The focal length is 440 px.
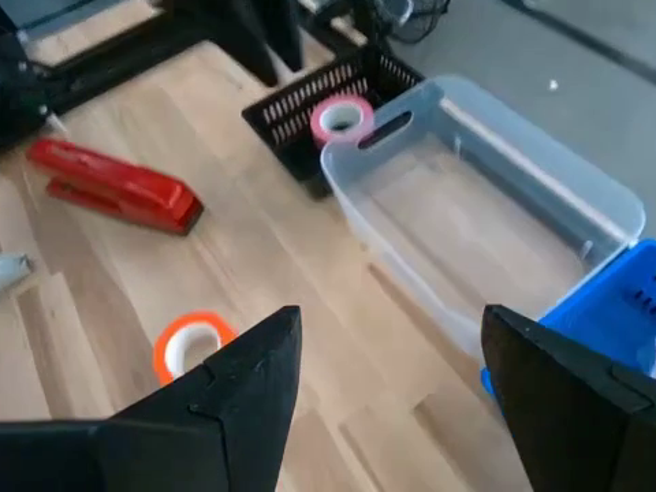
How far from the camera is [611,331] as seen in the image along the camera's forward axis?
30.3 centimetres

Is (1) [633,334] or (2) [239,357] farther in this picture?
(1) [633,334]

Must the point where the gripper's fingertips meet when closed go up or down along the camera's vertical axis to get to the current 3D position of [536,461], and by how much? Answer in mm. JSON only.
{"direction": "down", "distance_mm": 21}

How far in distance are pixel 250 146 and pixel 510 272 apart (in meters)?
0.289

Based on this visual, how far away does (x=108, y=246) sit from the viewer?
1.426ft

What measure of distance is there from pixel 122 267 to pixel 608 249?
1.356 ft

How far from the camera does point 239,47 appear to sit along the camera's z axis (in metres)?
0.273

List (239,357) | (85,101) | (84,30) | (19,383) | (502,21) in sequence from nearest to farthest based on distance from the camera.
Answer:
(239,357)
(19,383)
(85,101)
(84,30)
(502,21)

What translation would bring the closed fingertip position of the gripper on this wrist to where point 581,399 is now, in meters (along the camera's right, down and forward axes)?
(0.021, 0.005, -0.043)

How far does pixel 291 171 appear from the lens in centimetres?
39.9

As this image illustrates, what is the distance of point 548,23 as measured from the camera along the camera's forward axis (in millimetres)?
1827

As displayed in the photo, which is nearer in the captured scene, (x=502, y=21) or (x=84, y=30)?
(x=84, y=30)

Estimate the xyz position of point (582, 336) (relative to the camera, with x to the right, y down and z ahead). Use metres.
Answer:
(0.184, 0.066, 0.306)

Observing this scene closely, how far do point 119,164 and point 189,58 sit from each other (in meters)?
0.233

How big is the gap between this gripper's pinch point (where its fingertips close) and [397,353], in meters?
0.234

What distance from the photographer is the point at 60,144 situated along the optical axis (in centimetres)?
43.2

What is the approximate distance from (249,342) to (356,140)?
293mm

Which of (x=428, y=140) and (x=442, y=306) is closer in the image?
(x=442, y=306)

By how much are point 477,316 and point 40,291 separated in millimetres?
390

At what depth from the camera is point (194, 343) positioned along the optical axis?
36.5 cm

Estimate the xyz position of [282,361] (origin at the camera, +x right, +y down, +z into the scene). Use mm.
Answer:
(-9, 22, 86)

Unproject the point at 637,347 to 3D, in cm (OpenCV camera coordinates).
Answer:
(21.8, 7.2, 29.3)

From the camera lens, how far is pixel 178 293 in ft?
1.293

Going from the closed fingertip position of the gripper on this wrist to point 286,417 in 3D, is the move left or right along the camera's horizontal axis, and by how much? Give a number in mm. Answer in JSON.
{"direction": "left", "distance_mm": 26}

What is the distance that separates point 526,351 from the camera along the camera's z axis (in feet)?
0.265

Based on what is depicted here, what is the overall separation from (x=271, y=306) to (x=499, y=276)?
0.616ft

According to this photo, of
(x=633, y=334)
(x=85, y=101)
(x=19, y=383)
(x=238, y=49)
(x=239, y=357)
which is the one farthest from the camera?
(x=85, y=101)
